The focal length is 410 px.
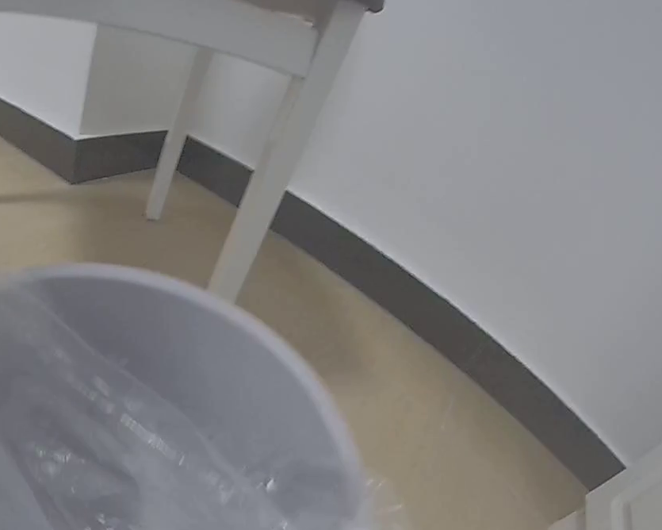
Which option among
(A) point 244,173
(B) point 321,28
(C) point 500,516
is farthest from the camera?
(A) point 244,173

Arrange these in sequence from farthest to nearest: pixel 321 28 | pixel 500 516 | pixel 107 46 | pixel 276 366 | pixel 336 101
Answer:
1. pixel 336 101
2. pixel 107 46
3. pixel 500 516
4. pixel 321 28
5. pixel 276 366

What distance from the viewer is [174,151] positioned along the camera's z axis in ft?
2.233

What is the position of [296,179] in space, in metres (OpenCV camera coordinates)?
(-0.066, -0.174, 0.874)

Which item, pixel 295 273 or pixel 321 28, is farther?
pixel 295 273

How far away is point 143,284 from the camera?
0.691 ft

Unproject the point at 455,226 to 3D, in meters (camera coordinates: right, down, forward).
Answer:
(0.224, -0.072, 0.788)

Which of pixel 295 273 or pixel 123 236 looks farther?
pixel 295 273

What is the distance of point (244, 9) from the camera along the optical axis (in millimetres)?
283

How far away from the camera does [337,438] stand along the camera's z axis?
0.180 meters

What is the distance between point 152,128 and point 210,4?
66.7cm

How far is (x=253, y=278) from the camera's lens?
0.728 m

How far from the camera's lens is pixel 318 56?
32.6 cm

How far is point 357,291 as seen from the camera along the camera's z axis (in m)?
0.875

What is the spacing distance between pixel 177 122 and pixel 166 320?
52.8cm

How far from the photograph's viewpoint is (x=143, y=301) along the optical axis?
0.703ft

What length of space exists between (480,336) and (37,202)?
2.796ft

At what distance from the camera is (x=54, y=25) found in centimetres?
62.6

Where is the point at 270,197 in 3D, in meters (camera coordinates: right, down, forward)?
(-0.052, -0.062, 0.381)

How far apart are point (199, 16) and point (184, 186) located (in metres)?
0.685

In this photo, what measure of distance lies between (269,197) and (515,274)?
1.807 feet

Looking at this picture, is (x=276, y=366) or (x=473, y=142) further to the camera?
(x=473, y=142)

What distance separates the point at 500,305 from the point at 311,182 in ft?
1.393
